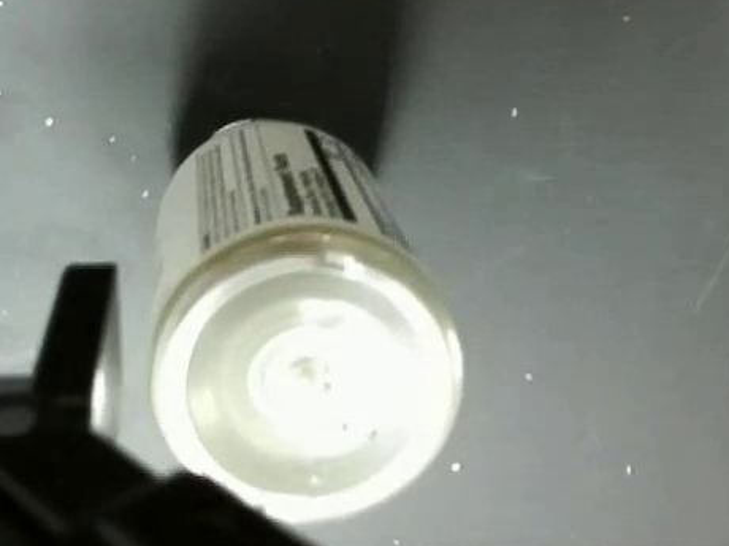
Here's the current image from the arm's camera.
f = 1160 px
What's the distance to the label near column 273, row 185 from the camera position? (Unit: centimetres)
20.4 centimetres.
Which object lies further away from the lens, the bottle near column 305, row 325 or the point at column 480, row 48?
The point at column 480, row 48.
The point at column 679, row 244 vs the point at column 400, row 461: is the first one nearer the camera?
No.
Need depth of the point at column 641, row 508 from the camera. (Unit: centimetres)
32.7 centimetres.
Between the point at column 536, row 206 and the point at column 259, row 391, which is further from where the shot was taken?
The point at column 536, row 206.
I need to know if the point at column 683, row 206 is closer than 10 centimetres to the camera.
No.
